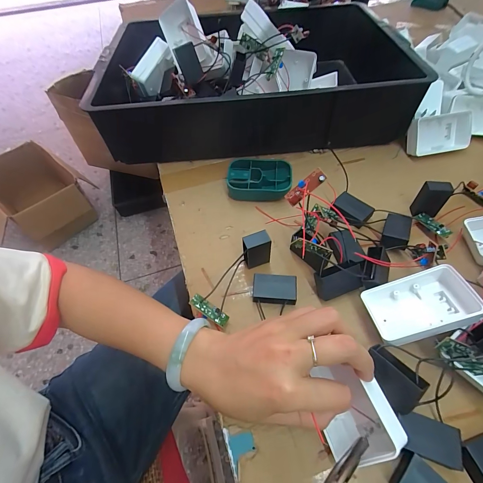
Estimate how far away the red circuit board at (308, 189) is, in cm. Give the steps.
Opposite edges: (288, 201), (323, 172)
True span ≈ 4.7 cm
Span in pixels = √((323 - 288)² + (201 - 172)²) = 45 px
Focal length ≈ 270 px
Depth = focal length × true span / span in pixels = 270 × 4.7 / 45 = 28.2 cm
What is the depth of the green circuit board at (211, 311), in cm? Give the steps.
Opposite edges: (191, 298), (226, 324)
True span ≈ 4.6 cm
Span in pixels = √((226 - 191)² + (324 - 298)²) = 44 px
Depth = focal length × true span / span in pixels = 270 × 4.6 / 44 = 28.2 cm
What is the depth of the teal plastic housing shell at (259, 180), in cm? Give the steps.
Opposite edges: (226, 179), (292, 181)
True span ≈ 9.8 cm
Span in pixels = √((292 - 226)² + (181 - 179)²) = 66 px
Depth = focal length × true span / span in pixels = 270 × 9.8 / 66 = 40.1 cm
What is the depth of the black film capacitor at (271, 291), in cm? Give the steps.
Opposite edges: (252, 288), (296, 290)
True span ≈ 5.0 cm
Span in pixels = √((296 - 252)² + (290 - 288)²) = 44 px
Depth = focal length × true span / span in pixels = 270 × 5.0 / 44 = 30.7 cm
